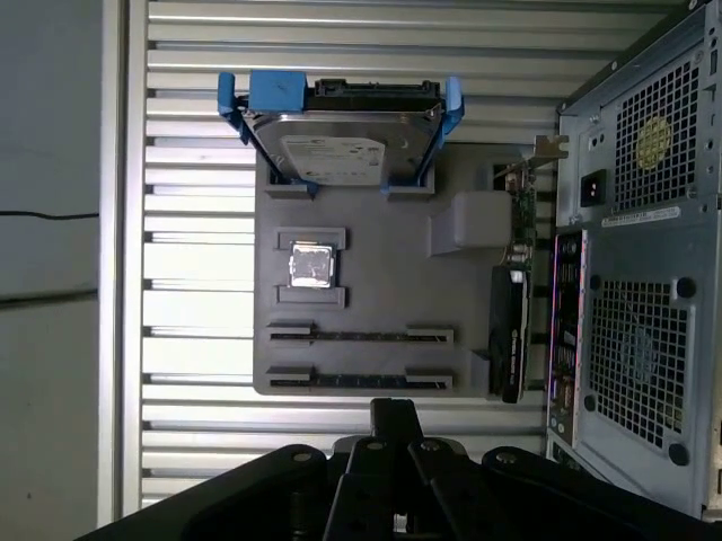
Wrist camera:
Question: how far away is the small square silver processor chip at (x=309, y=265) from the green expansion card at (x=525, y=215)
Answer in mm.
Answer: 162

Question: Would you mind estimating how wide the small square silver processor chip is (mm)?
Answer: 34

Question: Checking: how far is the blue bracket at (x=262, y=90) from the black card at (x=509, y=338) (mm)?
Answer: 210

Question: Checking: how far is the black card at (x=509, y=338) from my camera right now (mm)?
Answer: 292

